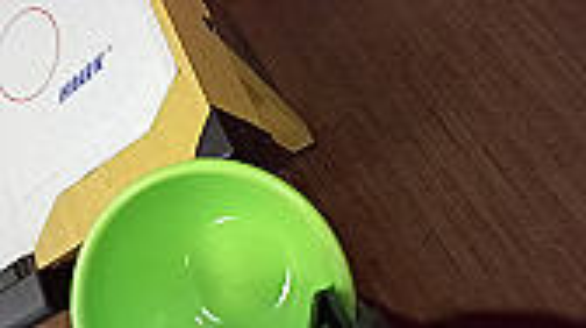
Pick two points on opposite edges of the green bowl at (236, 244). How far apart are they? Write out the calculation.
True size: about 13.7 cm
Edges: (85, 244), (336, 244)
Apparent size = 336 - 85 = 251 px
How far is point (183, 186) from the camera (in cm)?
18.3
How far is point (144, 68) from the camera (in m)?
0.332
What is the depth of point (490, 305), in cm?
86.3
